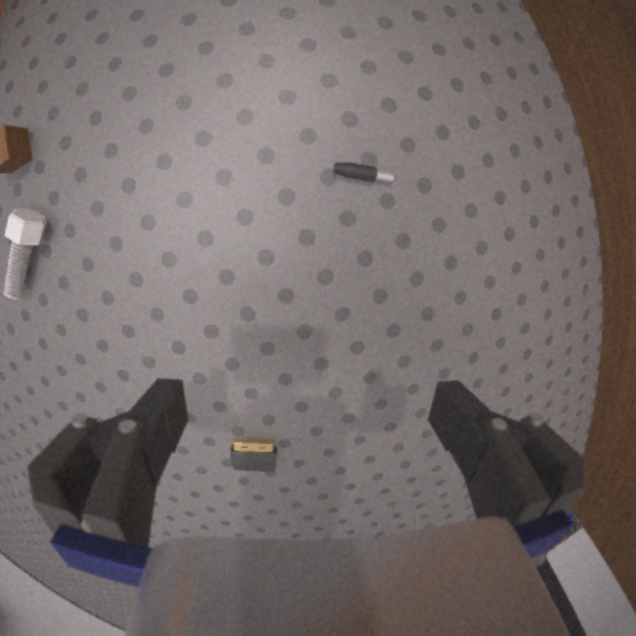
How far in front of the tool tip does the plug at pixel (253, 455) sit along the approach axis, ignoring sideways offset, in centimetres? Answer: Approx. 9.3 cm.
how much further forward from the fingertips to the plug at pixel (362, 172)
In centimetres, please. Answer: That'd be 8.5 cm.
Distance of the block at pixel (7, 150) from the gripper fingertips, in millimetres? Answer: Around 219 mm, I'd say.
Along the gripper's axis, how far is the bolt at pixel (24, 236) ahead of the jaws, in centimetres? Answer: 6.8 cm more.
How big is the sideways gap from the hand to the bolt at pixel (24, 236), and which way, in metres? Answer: My estimate is 0.167 m left.
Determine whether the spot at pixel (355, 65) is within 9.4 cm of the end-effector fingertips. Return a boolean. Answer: False
